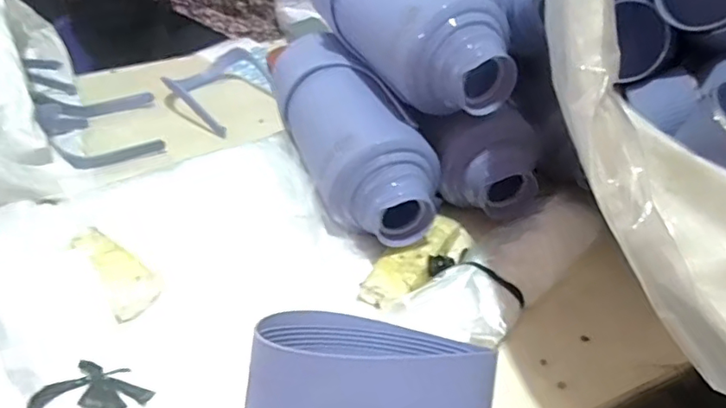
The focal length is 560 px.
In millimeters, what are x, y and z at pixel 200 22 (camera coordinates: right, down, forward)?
(-377, -426, 1356)

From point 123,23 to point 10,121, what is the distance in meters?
0.613

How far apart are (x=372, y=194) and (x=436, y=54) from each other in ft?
0.594

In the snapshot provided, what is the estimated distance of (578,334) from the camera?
63.3 cm

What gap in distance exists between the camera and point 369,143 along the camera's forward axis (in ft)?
2.284

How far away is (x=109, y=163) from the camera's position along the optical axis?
90.5 cm

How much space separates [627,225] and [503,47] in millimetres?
307

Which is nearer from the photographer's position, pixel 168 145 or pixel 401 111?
pixel 401 111

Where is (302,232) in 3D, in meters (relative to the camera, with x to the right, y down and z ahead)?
(-0.076, 0.037, 0.736)

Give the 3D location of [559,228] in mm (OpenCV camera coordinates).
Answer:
(260, 33, 718)

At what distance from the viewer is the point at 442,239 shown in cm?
72.6

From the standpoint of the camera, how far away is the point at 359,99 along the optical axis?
756 mm

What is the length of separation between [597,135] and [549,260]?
0.296 metres

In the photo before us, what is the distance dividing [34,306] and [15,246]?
12.9 cm

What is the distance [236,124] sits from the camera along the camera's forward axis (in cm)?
98.6

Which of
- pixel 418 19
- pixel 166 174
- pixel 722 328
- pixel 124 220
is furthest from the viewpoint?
pixel 166 174

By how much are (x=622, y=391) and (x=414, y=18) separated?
48.0 centimetres

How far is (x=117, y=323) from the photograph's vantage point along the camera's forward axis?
642 millimetres

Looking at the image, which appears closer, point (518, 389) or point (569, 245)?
point (518, 389)

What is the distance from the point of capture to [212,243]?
733mm

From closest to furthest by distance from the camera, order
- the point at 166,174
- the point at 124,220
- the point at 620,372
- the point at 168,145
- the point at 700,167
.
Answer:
the point at 700,167 < the point at 620,372 < the point at 124,220 < the point at 166,174 < the point at 168,145

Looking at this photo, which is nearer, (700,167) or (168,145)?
(700,167)

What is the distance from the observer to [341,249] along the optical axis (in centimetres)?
72.0
